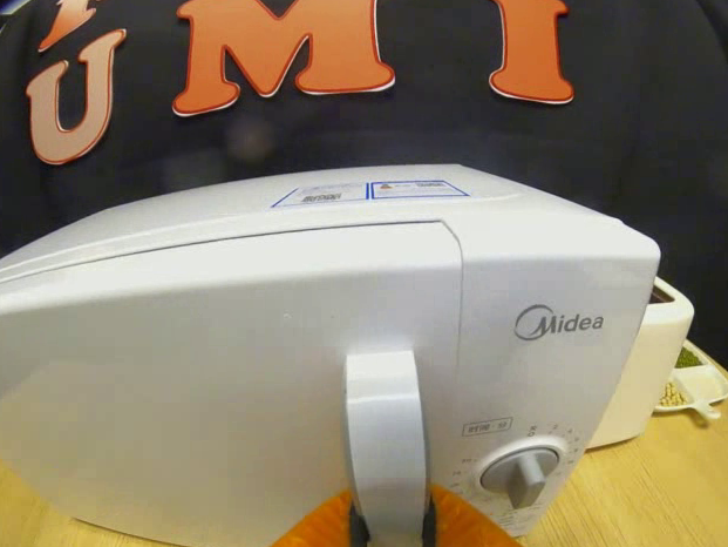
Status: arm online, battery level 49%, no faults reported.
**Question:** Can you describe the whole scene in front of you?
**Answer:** A white Midea microwave with a vertical door handle and a round dial sits on a light wooden surface, and my orange-tipped gripper is at the handle. To its right are another white object and a white divided dish holding small green and pale items. Behind it is a dark backdrop with large orange letters.

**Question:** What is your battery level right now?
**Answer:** It's 49%.

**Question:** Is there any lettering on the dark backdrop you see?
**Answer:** Yes, large orange letters.

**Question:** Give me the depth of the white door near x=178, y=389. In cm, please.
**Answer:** ~12.0 cm

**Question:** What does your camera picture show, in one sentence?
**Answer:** It shows a close view of a white microwave on a light wooden surface, with my gripper at its door handle.

